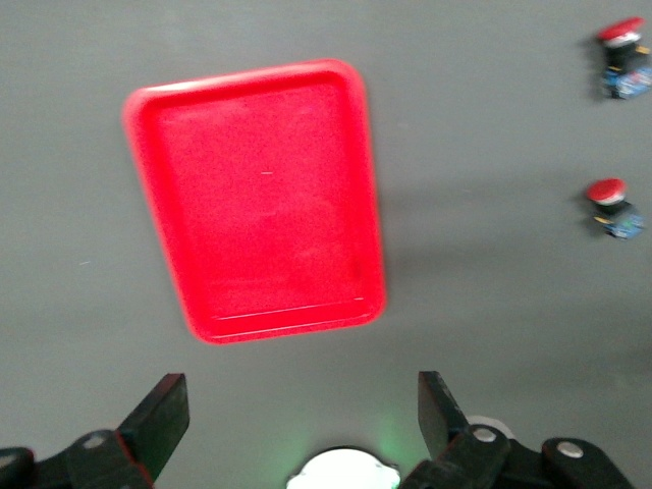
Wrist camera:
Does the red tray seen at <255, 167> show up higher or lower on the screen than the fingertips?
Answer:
Higher
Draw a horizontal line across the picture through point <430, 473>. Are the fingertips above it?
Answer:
Yes
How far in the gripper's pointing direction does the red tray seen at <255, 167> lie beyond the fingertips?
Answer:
~331 millimetres
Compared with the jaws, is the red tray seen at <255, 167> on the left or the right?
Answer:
Left
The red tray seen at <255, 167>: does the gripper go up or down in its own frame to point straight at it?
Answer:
Up
